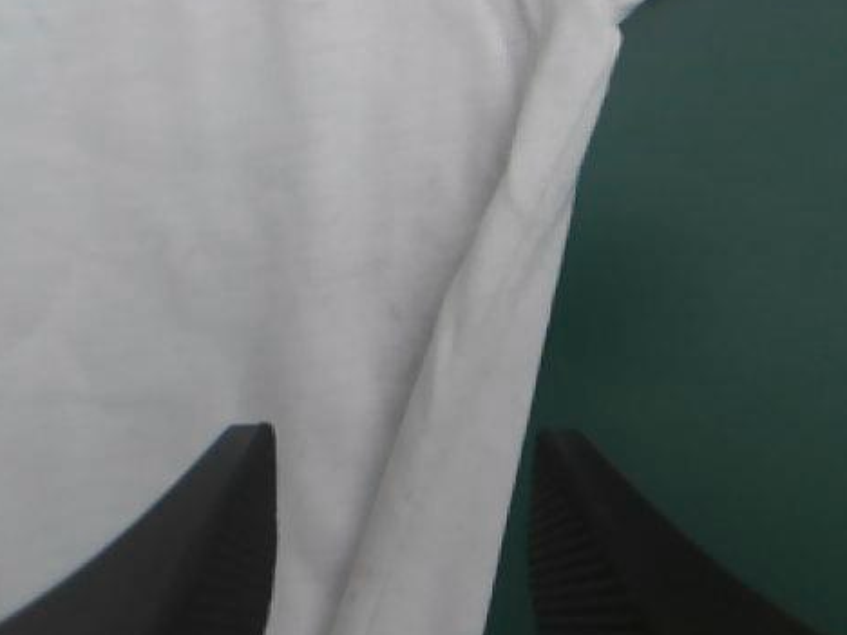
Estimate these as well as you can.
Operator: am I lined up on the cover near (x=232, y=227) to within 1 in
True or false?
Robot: False.
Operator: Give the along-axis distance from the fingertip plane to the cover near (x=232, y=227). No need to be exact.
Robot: About 7 cm.
